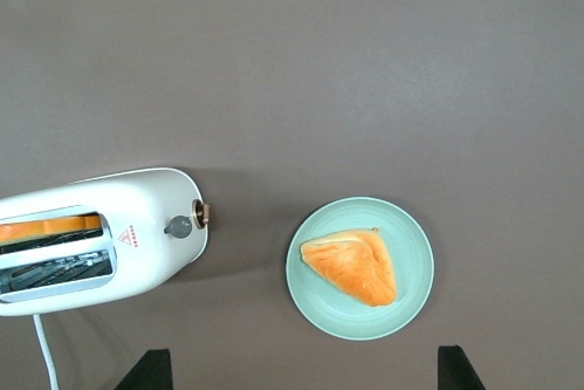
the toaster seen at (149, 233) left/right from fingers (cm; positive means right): -18.8
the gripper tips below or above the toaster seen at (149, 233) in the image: below
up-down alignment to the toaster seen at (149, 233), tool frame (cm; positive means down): 3.4
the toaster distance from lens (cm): 46.8
